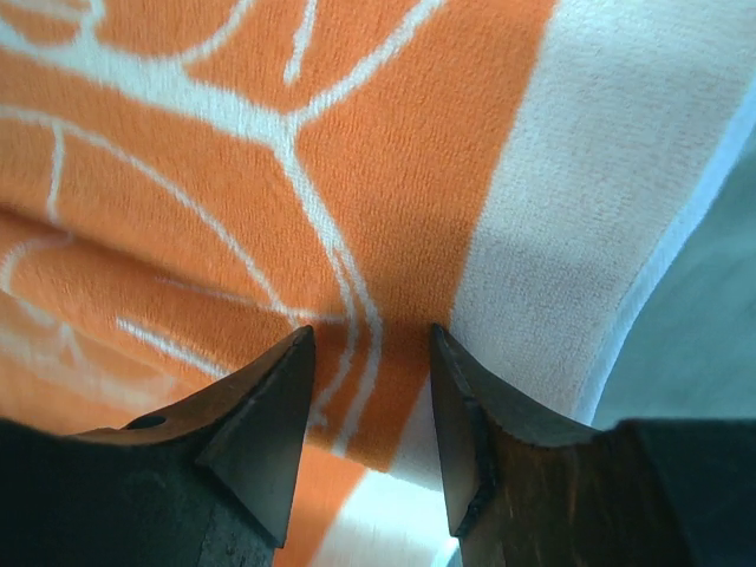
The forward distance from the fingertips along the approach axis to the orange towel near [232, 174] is 3.1 cm.
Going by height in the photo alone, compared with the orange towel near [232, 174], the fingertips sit lower.
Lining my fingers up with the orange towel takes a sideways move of 4.1 cm left.
